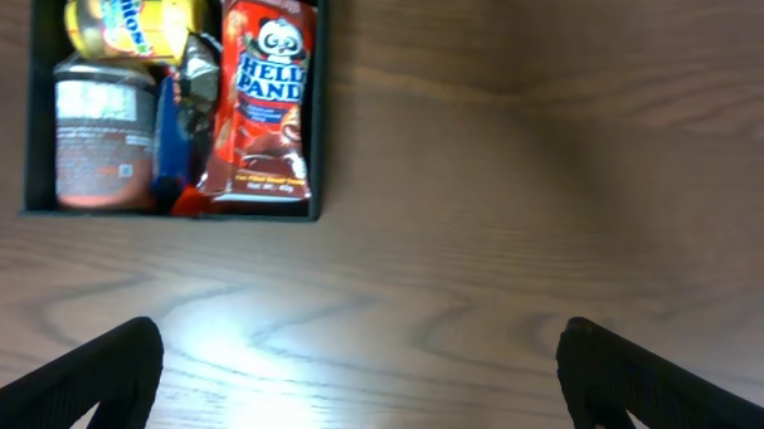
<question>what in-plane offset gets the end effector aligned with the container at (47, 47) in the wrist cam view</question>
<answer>Lining up the fingers on the container at (47, 47) means moving them 9.0 inches to the left and 2.0 inches up.</answer>
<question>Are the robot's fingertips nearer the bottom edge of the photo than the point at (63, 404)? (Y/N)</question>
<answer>N.</answer>
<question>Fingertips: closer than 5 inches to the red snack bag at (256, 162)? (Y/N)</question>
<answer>N</answer>
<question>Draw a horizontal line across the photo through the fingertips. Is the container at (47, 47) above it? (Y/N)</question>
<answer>Y.</answer>
